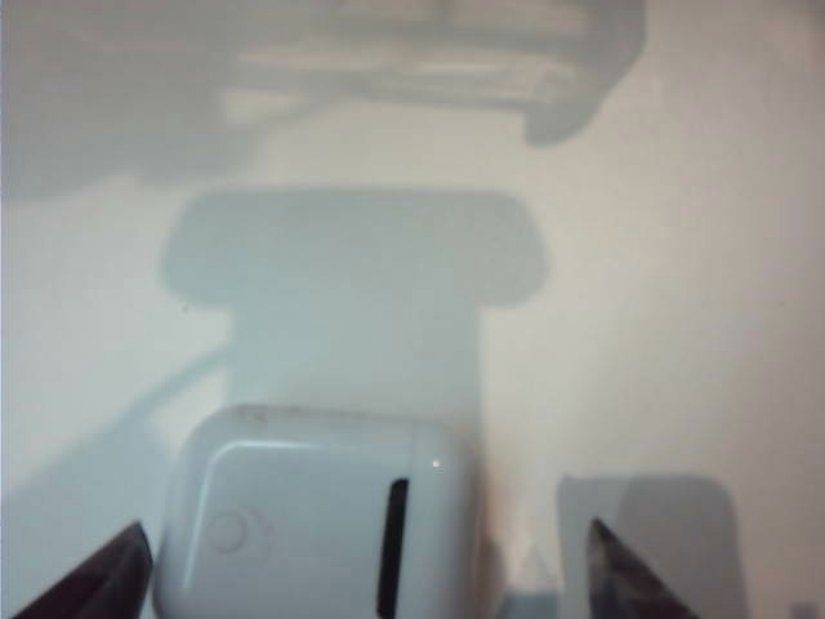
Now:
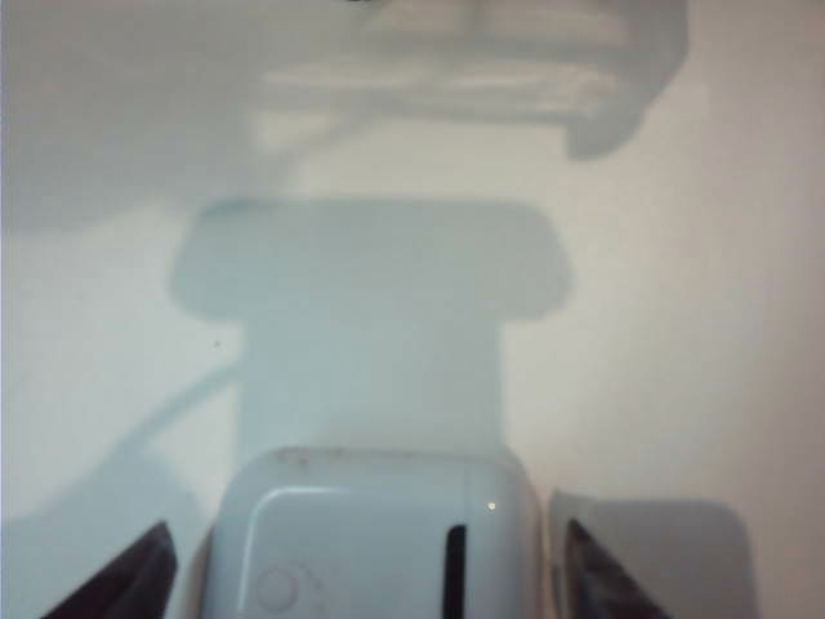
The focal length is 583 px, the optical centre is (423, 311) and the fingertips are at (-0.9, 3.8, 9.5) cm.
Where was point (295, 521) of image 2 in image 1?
[249, 471]
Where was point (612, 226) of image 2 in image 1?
[568, 211]
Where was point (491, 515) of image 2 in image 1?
[436, 471]
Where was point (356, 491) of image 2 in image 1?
[308, 445]
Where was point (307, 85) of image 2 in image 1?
[276, 67]
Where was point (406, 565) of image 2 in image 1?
[350, 514]
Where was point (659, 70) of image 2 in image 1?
[616, 62]
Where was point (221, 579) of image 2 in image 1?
[177, 522]
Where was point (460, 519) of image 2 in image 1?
[404, 473]
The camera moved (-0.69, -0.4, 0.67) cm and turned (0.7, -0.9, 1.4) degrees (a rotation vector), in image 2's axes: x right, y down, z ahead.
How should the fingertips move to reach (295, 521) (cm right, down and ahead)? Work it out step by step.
Match in image 1: (249, 471)
Lens distortion: small
Without the rotation = (249, 471) rotated by (-0.7, 0.9, -1.4) degrees = (262, 482)
Parallax in y = 482 − 521 = -39 px
Pixels from centre = 482 − 311 = 171 px
Depth = (focal length × move down − pixels from centre × move ahead) ÷ parallax = (583 × (-0.4) − 171 × 0.67) ÷ (-39) = (-233.2 − 114.57) ÷ (-39) = -347.77 ÷ (-39) = 8.9 cm
Right of the camera = (x − centre x) × depth ÷ focal length = (295 − 423) × 8.9 ÷ 583 = -2.0 cm
Down from the camera = (y − centre y) × depth ÷ focal length = (521 − 311) × 8.9 ÷ 583 = 3.2 cm
From the fingertips = (right, down, depth) − fingertips = (-2.0, 3.2, 8.9) − (-0.9, 3.8, 9.5) = (-1.1, -0.6, -0.6) cm
Between the fingers? yes
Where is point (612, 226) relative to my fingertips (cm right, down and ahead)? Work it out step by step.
Match in image 1: (568, 211)
Lens distortion: small
Without the rotation = (568, 211) rotated by (-0.7, 0.9, -1.4) degrees = (575, 214)
Parallax in x = 575 − 612 = -37 px
Pixels from centre = 575 − 423 = 152 px
Depth = (focal length × move right − pixels from centre × move ahead) ÷ parallax = (583 × (-0.69) − 152 × 0.67) ÷ (-37) = (-402.27 − 101.84) ÷ (-37) = -504.11 ÷ (-37) = 13.6 cm
Right of the camera = (x − centre x) × depth ÷ focal length = (612 − 423) × 13.6 ÷ 583 = 4.4 cm
Down from the camera = (y − centre y) × depth ÷ focal length = (226 − 311) × 13.6 ÷ 583 = -2.0 cm
From the fingertips = (right, down, depth) − fingertips = (4.4, -2.0, 13.6) − (-0.9, 3.8, 9.5) = (5.3, -5.8, 4.1) cm
Between the fingers? no
